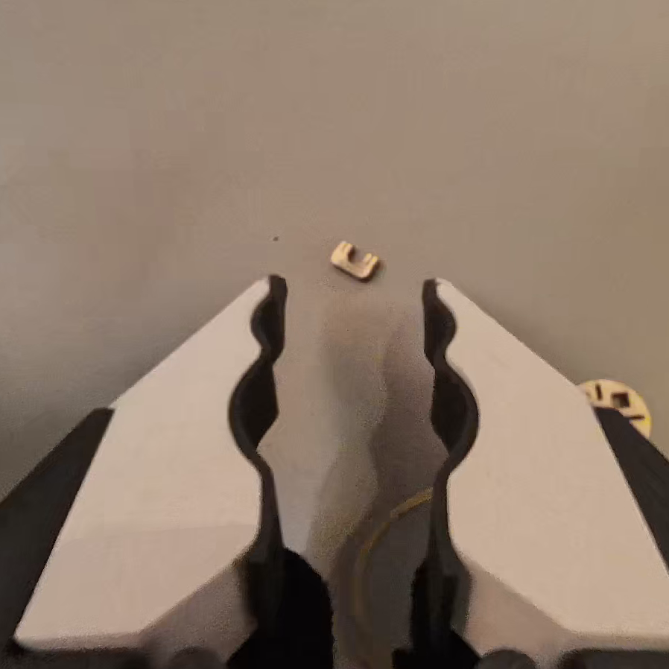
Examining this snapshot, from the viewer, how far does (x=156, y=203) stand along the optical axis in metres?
0.205

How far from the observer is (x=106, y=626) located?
6.4cm

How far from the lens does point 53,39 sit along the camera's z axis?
0.809ft

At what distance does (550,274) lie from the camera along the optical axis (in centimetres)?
16.1

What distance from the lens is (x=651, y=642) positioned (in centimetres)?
6.0

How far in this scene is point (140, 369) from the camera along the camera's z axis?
184 mm

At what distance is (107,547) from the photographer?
0.073 m

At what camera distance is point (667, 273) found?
153mm
